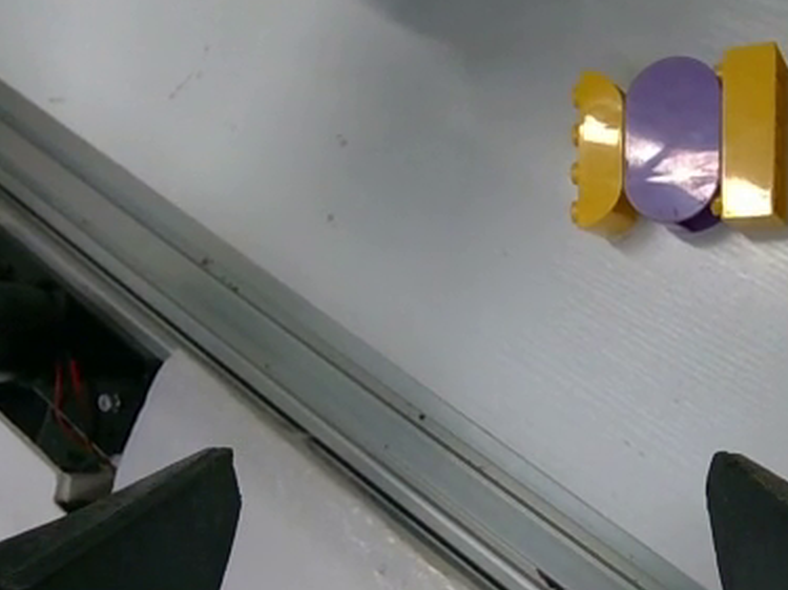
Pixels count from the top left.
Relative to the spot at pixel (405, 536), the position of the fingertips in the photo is higher.
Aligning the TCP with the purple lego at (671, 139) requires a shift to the right.
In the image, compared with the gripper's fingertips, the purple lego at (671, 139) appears higher.
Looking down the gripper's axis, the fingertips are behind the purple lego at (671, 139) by 185 millimetres.
